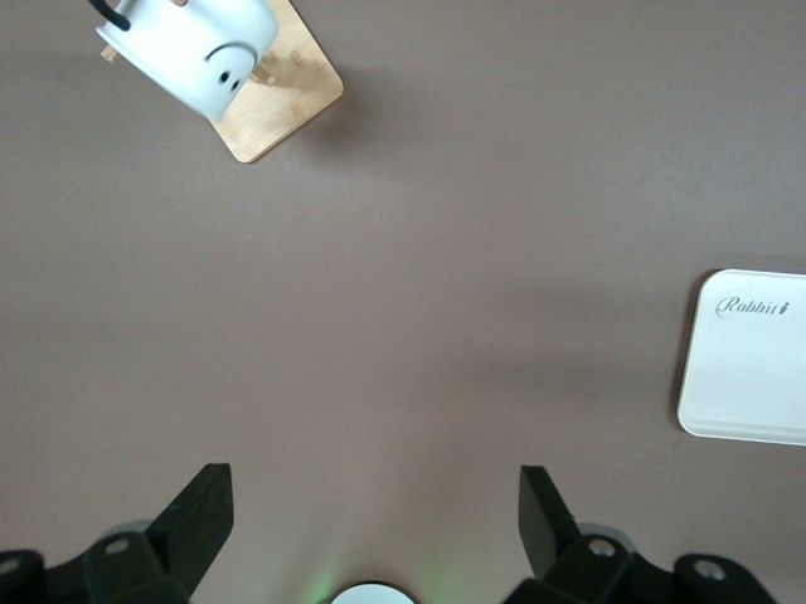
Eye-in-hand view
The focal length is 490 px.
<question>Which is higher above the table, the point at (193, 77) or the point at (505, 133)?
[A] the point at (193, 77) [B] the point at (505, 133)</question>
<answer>A</answer>
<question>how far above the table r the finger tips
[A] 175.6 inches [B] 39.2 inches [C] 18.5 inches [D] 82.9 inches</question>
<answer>C</answer>
